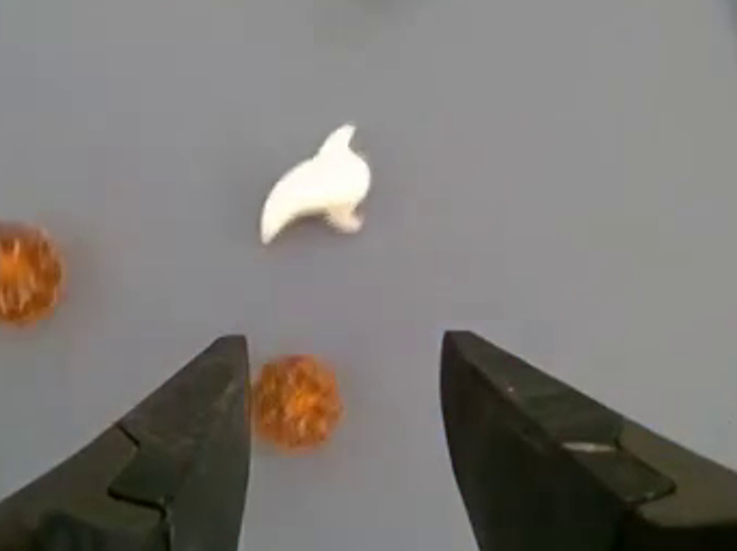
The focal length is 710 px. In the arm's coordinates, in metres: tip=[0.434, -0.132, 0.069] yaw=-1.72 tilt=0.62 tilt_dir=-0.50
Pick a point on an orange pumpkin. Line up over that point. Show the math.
Orange pumpkin: pixel (295, 400)
Spot straight below the gripper: (245, 394)
Error right in the image ≈ 0.010 m
Error up in the image ≈ -0.001 m
Image right, in the arm's axes = (cos(yaw), sin(yaw)) = (cos(-1.72), sin(-1.72)) = (-0.149, -0.989)
Image up, in the arm's axes = (-sin(yaw), cos(yaw)) = (0.989, -0.149)
Move = error right × image right + error up × image up = 0.010 × (-0.149, -0.989) + (-0.001) × (0.989, -0.149) = (-0.002, -0.010) m
Target = tip + move = (0.434, -0.132) + (-0.002, -0.010) = (0.432, -0.142) m
Distance to move = √((-0.002)² + (-0.010)²) = 0.010 m
Lined up to begin with (within 0.02 m)? 0.010 < 0.02, so yes
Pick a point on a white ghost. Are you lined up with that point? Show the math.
White ghost: pixel (316, 193)
Spot straight below the gripper: (245, 394)
Error right in the image ≈ 0.016 m
Error up in the image ≈ 0.050 m
Image right, in the arm's axes = (cos(yaw), sin(yaw)) = (cos(-1.72), sin(-1.72)) = (-0.149, -0.989)
Image up, in the arm's axes = (-sin(yaw), cos(yaw)) = (0.989, -0.149)
Move = error right × image right + error up × image up = 0.016 × (-0.149, -0.989) + 0.050 × (0.989, -0.149) = (0.047, -0.023) m
Target = tip + move = (0.434, -0.132) + (0.047, -0.023) = (0.481, -0.155) m
Distance to move = √(0.047² + (-0.023)²) = 0.052 m
Lined up (within 0.02 m)? 0.052 ≥ 0.02, so no
